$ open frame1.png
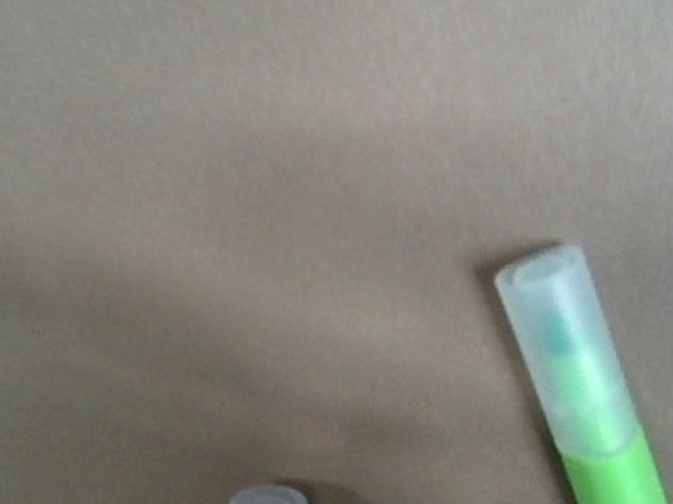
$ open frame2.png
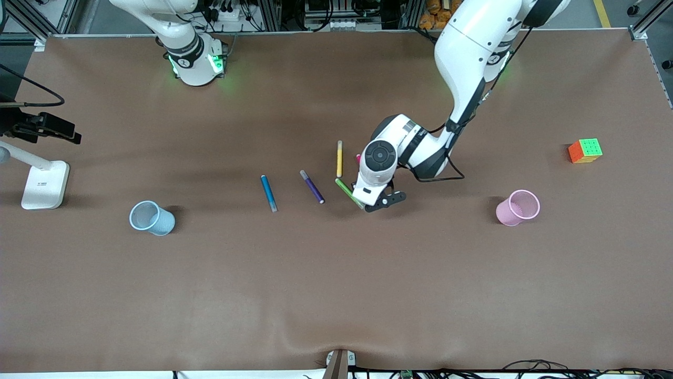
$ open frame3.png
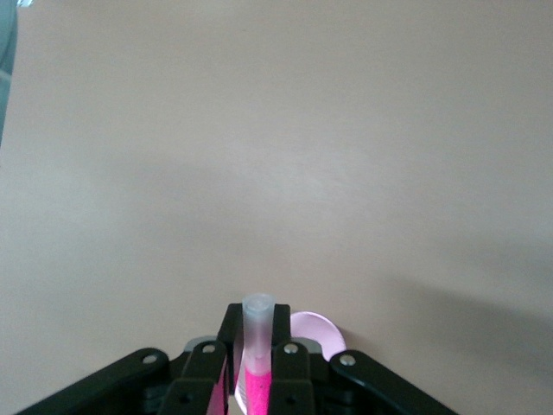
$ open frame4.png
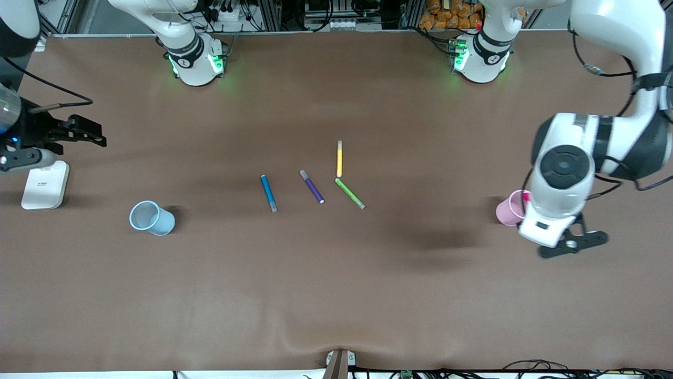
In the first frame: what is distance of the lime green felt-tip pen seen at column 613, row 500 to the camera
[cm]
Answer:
15.4 cm.
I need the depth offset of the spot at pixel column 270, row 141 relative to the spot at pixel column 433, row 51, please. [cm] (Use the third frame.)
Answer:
7.0 cm.
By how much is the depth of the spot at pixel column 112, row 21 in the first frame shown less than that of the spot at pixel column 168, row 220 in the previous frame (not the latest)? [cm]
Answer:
32.8 cm.
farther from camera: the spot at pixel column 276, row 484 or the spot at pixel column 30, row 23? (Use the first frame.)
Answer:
The spot at pixel column 276, row 484.
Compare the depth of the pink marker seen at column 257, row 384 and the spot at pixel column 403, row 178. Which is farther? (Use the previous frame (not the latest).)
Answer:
The spot at pixel column 403, row 178.
